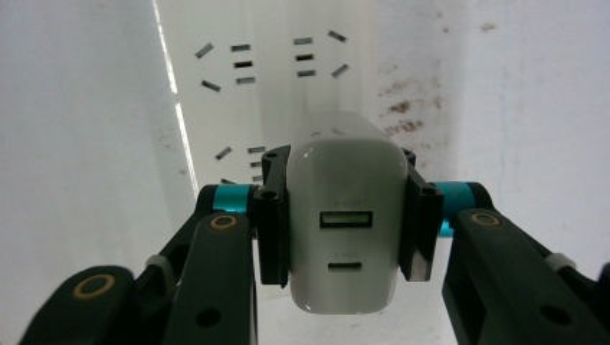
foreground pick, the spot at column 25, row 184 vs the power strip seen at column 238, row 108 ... the power strip seen at column 238, row 108
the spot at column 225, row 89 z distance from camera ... 0.128 meters
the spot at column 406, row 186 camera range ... 0.088 meters
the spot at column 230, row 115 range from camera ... 0.131 meters
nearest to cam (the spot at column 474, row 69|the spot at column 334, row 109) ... the spot at column 334, row 109
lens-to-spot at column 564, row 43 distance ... 0.169 meters
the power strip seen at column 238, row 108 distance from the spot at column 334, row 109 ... 0.041 meters
